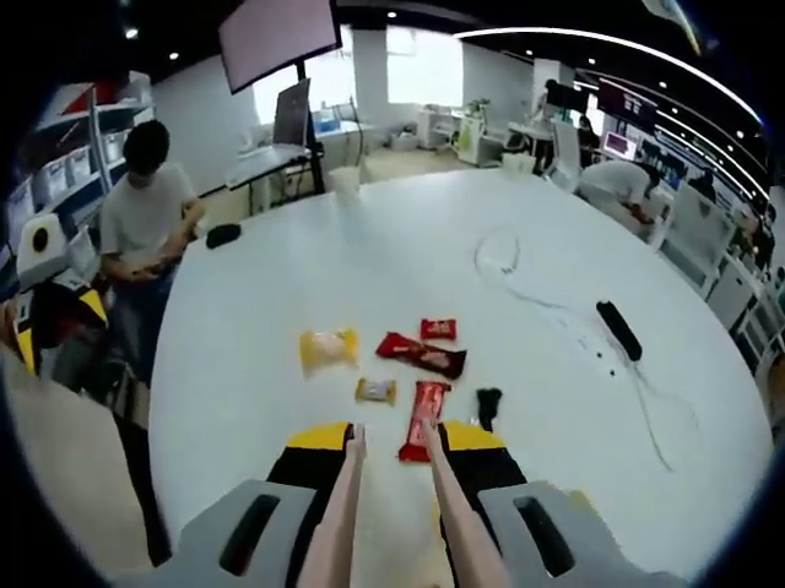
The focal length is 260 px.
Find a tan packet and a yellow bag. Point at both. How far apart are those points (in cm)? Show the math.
Tan packet: at (375, 391), depth ≈ 25.8 cm
Yellow bag: at (329, 349), depth ≈ 28.6 cm
Difference in the image plane ≈ 6.7 cm
Depth difference = 28.6 - 25.8 = 2.8 cm
Distance = sqrt(difference in the image plane^2 + depth difference^2) = sqrt(6.7^2 + 2.8^2) = 7.3 cm
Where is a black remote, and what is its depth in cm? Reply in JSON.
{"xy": [620, 328], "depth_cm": 28.0}
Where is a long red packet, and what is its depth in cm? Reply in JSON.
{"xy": [421, 406], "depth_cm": 23.6}
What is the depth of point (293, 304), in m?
0.355
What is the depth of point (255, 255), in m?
0.455
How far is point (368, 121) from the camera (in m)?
3.862
